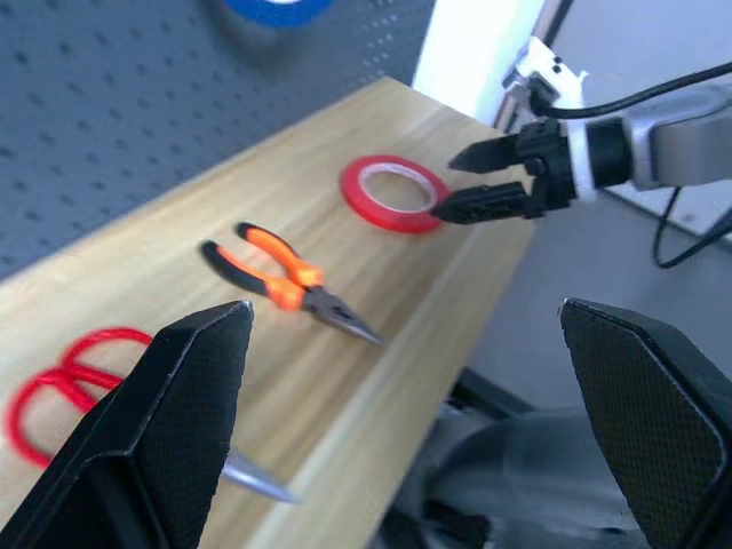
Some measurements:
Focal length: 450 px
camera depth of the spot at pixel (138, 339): 29 centimeters.
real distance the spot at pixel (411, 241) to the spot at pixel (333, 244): 8 centimeters.
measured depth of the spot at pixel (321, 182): 45 centimeters.
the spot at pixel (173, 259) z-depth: 35 centimeters.
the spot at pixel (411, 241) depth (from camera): 43 centimeters.
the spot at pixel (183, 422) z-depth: 7 centimeters.
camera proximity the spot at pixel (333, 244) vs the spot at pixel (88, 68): The spot at pixel (88, 68).
